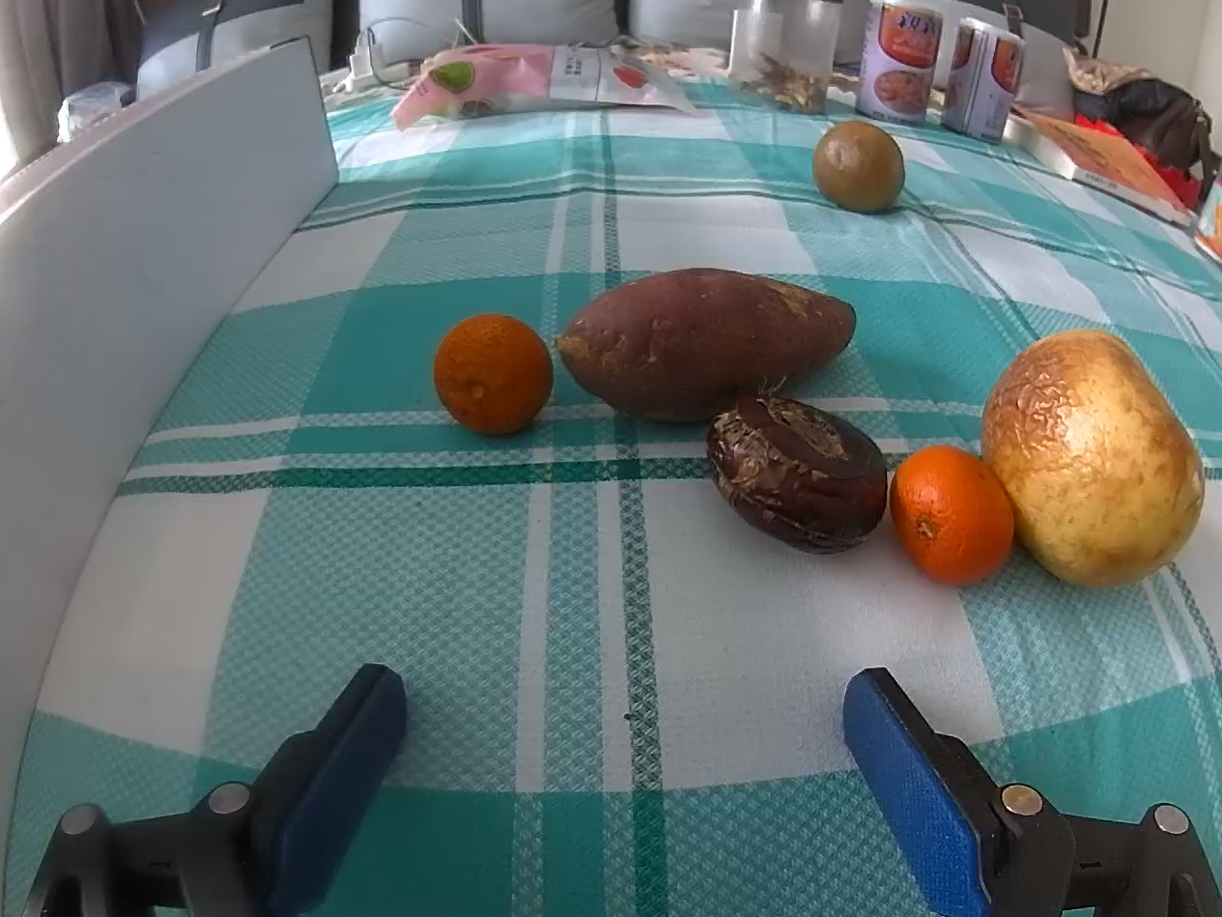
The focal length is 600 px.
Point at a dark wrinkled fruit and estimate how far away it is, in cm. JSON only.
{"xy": [795, 474], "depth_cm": 12.0}
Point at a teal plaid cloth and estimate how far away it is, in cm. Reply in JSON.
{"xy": [532, 569], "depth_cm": 13.5}
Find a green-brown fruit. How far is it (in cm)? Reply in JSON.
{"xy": [858, 165], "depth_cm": 23.6}
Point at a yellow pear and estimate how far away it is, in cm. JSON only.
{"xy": [1093, 458], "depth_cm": 9.9}
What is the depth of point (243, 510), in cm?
14.4
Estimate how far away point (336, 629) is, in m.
0.12
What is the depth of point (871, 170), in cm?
23.6
